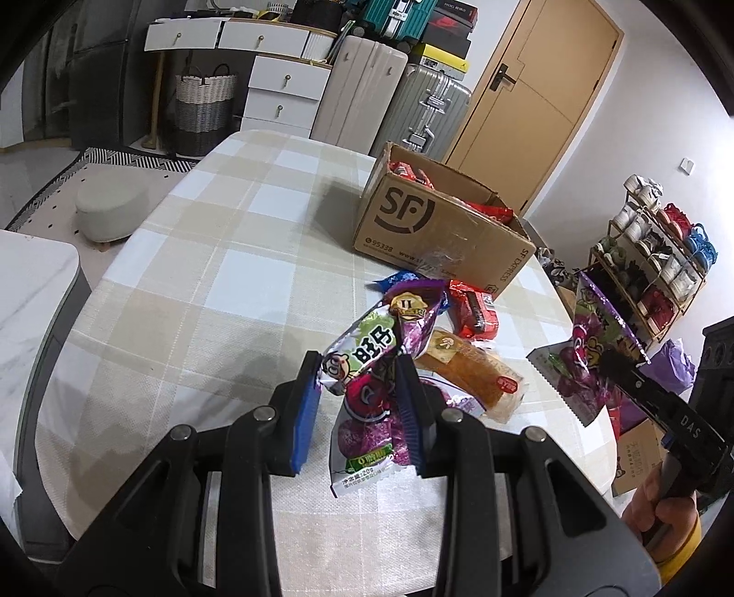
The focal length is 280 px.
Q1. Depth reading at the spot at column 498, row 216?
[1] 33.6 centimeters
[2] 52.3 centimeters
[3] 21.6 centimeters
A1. 1

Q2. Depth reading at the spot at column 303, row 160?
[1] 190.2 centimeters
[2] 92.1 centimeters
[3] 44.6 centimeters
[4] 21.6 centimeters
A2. 3

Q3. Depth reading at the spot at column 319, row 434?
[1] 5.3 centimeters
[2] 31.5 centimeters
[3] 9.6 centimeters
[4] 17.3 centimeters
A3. 4

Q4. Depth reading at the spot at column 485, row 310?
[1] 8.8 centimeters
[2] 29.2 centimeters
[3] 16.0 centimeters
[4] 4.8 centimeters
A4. 2

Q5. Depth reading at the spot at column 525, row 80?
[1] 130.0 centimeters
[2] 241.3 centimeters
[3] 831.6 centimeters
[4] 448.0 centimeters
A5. 1

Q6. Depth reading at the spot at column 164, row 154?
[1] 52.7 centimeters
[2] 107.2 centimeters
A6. 2

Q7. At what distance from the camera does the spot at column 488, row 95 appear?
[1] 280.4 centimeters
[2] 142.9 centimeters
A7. 2

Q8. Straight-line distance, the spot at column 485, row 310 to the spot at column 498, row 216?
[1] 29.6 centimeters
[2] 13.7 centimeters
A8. 2

